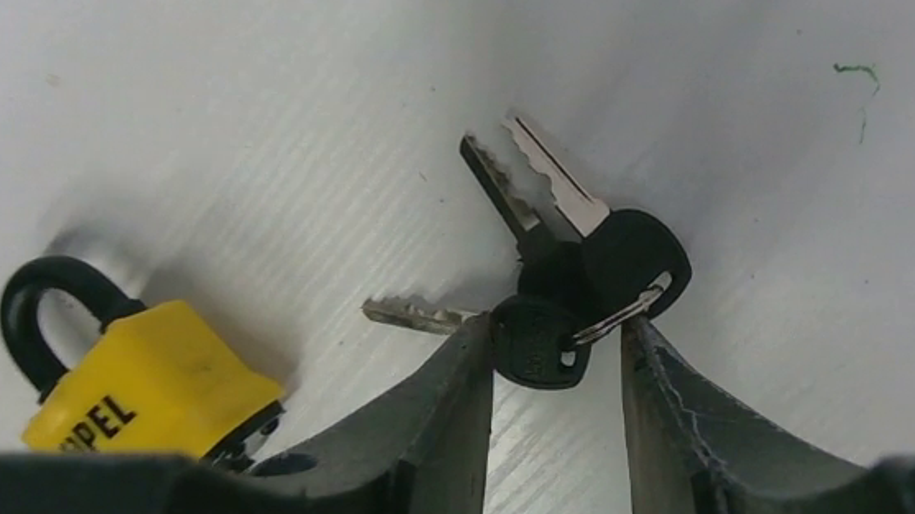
[request] Sighting down the gripper, is the key @ <636, 261> within 3cm of that line?
[reply] yes
[request] From fingertips to the padlock, what's the distance? No need to be exact.
[reply] 8cm
